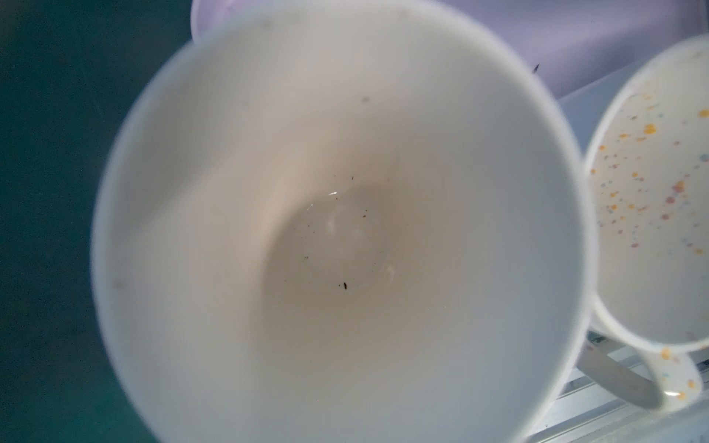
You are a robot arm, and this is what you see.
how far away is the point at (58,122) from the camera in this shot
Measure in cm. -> 13.2 cm.
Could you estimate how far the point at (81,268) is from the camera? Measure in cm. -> 14.1 cm.
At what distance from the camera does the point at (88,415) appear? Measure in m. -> 0.150 m.
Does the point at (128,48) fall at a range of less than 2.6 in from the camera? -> No.
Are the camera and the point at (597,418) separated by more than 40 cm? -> No.
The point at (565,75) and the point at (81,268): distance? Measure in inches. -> 12.4 in.
